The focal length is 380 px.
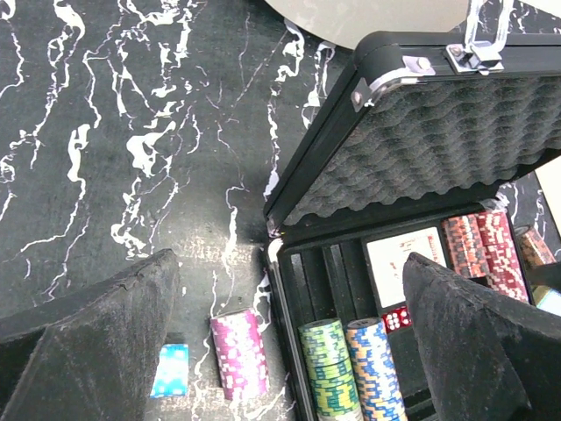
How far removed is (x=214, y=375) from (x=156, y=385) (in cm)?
6.2

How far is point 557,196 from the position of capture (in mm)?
510

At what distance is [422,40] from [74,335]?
168mm

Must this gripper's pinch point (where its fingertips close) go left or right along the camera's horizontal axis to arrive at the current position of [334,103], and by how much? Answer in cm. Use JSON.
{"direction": "right", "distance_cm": 2.3}

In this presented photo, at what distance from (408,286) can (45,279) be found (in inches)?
11.49

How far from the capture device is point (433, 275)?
11.5 centimetres

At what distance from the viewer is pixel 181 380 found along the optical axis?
0.290 metres

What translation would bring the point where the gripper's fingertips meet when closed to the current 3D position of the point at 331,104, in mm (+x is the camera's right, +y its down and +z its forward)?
(23, -73, 44)

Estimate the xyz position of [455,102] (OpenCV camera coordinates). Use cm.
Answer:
(10.2, -6.3, 21.7)

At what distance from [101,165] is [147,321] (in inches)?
10.17

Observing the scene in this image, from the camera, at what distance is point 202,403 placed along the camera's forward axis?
328mm

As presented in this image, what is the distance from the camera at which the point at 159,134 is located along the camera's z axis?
35.8 cm

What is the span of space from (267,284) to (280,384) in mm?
93

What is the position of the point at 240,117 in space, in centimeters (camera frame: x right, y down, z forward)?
(-4.0, -9.3, 38.6)

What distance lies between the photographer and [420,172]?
0.317 meters

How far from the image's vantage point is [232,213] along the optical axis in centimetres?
36.6

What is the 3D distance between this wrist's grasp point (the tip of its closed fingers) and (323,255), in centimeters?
22.4

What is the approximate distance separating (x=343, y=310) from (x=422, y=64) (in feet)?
0.864

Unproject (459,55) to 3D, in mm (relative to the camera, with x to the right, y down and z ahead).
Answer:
(79, -68, 164)

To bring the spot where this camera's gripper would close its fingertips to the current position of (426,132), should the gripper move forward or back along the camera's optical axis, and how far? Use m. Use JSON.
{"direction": "forward", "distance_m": 0.098}

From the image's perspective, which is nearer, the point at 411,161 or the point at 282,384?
the point at 411,161

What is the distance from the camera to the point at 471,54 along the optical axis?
0.534 feet

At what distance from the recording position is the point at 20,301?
0.988 feet

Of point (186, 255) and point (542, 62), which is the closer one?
point (542, 62)

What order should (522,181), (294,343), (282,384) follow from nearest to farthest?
1. (294,343)
2. (282,384)
3. (522,181)

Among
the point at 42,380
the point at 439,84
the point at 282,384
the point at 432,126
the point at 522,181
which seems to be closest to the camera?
the point at 42,380

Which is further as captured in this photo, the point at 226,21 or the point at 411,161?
the point at 226,21
